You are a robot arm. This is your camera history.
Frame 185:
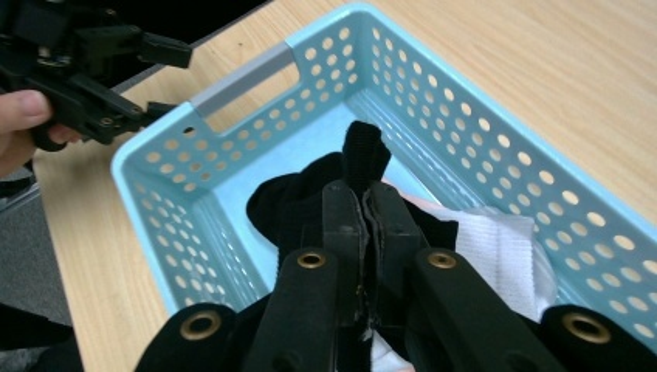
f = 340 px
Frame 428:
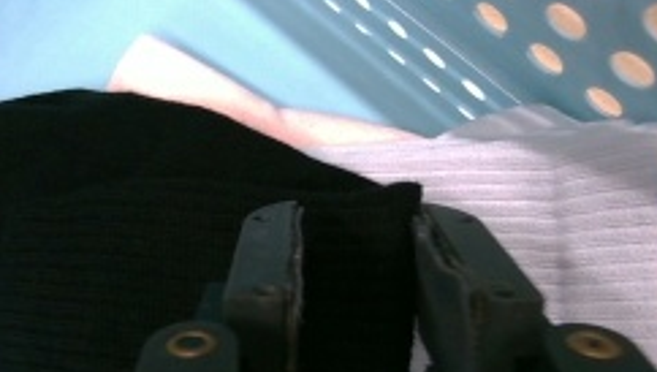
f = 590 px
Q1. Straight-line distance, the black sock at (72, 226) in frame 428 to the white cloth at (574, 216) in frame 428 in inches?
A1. 4 inches

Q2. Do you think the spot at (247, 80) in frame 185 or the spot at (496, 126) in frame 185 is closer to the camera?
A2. the spot at (496, 126) in frame 185

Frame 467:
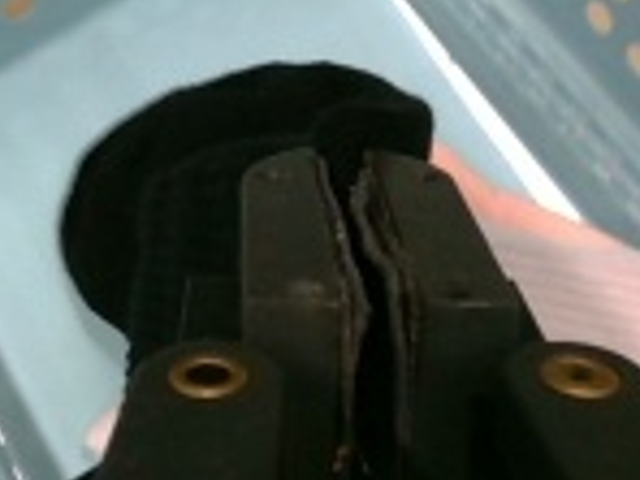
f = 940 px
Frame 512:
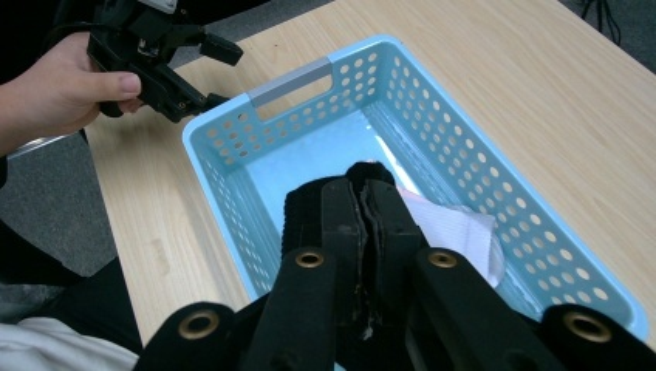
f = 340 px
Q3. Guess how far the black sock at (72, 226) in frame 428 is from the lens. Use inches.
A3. 4 inches

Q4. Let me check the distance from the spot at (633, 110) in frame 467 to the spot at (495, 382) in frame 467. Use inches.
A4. 7 inches

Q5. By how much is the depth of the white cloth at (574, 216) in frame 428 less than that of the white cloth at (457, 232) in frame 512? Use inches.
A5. 7 inches

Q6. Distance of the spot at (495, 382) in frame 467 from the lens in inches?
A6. 3 inches

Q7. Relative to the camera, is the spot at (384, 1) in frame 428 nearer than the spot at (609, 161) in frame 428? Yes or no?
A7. no

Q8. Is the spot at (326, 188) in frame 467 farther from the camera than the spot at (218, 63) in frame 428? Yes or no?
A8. no

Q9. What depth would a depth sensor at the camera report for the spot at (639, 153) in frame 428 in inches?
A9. 4 inches

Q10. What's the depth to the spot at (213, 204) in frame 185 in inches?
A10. 11 inches

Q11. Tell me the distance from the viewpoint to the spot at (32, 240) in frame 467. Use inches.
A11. 10 inches

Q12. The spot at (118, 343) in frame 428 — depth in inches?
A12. 4 inches

